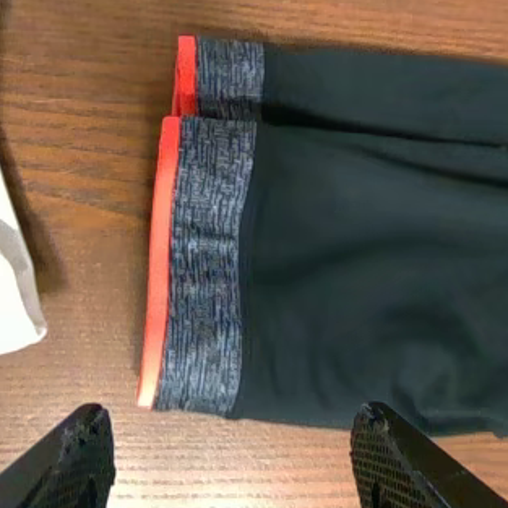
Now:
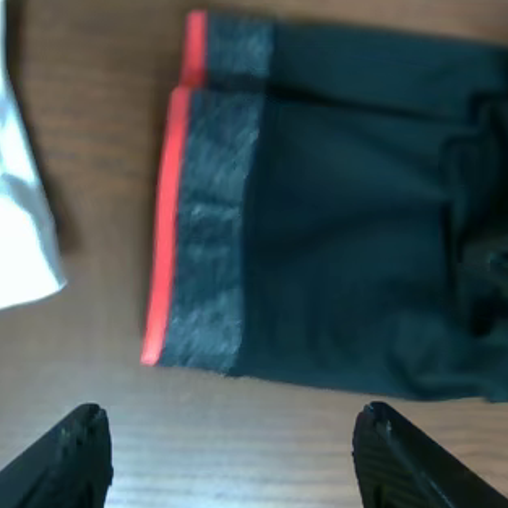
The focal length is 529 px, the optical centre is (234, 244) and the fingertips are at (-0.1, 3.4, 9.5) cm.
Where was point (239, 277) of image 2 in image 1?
[237, 314]
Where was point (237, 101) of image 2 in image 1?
[231, 128]
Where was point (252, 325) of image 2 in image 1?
[251, 364]
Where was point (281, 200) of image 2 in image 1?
[279, 229]
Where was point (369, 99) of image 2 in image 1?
[369, 121]
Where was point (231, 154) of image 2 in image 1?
[226, 184]
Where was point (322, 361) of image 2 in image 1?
[324, 399]
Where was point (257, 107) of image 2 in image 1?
[252, 134]
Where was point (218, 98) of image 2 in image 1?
[211, 125]
